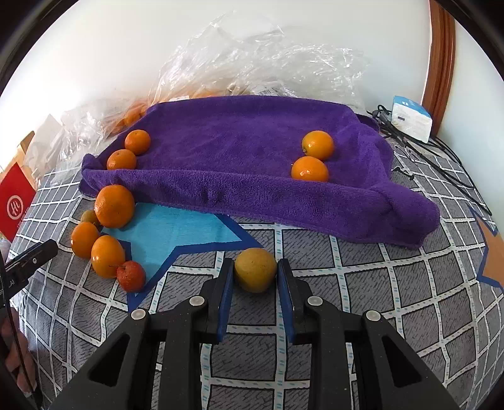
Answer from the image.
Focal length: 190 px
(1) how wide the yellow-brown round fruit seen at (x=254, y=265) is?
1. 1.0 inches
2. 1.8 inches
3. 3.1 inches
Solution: 1
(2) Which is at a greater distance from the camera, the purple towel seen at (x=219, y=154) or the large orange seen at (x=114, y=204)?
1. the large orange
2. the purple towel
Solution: 2
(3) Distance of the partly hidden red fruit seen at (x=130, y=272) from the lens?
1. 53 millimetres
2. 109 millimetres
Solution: 2
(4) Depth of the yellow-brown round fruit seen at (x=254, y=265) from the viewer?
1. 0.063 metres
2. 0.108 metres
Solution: 2
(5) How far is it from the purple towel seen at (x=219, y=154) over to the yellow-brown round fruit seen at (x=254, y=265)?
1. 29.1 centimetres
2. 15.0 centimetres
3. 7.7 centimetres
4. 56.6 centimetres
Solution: 2
